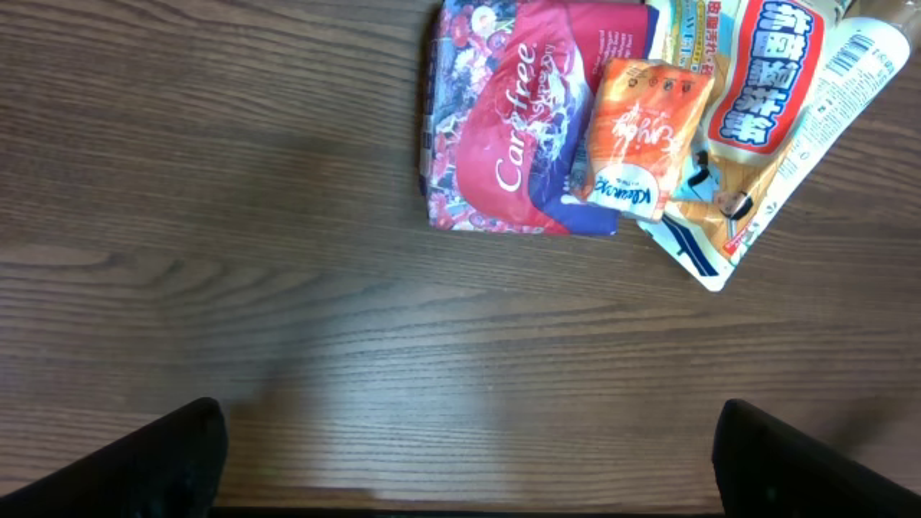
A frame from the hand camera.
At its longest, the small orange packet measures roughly 2.9 in.
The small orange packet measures 1.9 in across.
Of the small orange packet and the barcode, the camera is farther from the barcode.
